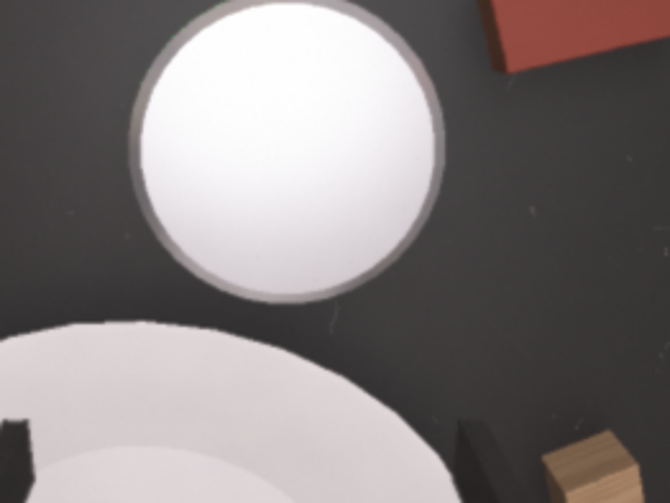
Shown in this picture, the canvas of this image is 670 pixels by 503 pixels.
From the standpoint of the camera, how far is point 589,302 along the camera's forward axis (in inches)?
10.91

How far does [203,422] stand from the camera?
0.27 metres

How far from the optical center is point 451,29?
0.818 ft

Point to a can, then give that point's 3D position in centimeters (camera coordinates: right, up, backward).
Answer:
(287, 146), at (-1.2, 2.7, -21.9)

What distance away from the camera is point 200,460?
0.27 m

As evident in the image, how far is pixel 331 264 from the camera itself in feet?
0.75

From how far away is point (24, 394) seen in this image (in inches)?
9.89

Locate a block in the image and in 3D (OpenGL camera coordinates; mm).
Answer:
(586, 8), at (75, 70, -235)
